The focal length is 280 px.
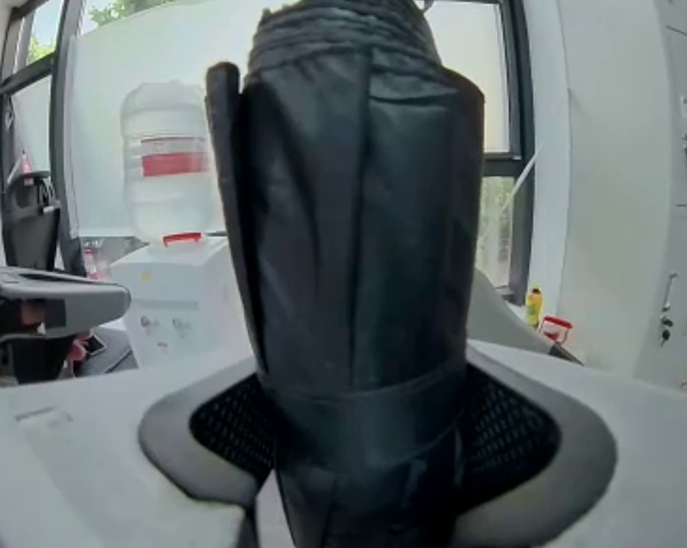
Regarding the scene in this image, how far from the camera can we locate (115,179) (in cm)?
128.3

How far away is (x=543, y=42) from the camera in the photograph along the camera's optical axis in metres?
0.690

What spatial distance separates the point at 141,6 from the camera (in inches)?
36.86

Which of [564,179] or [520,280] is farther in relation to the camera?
[520,280]

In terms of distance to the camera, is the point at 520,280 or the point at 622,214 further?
the point at 520,280

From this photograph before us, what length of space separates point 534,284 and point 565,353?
67.2cm

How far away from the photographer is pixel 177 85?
0.619m

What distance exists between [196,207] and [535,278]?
133.1cm

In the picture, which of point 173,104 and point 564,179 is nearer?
point 173,104

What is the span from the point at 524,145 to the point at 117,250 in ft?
7.249

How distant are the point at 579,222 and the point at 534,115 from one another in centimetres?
51.2

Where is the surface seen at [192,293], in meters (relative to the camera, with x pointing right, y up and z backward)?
(-0.395, -0.063, -0.728)

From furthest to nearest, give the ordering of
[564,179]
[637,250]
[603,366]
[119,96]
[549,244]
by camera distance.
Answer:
[119,96]
[549,244]
[564,179]
[603,366]
[637,250]

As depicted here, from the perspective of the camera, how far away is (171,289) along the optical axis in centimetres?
72.1

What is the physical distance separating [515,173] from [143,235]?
1.404 m

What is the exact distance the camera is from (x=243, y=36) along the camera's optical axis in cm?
98.6

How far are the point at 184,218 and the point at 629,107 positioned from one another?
1.271 metres

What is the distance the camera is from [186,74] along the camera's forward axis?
1.074m

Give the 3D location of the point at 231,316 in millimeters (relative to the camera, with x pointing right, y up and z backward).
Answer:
(-355, -142, -912)

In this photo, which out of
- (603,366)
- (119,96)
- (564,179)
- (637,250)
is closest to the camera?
(637,250)

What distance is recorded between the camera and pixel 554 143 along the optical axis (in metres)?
0.812

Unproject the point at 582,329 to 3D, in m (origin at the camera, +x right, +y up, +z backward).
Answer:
(0.811, -0.237, -0.810)

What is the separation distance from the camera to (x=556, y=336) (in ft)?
2.882
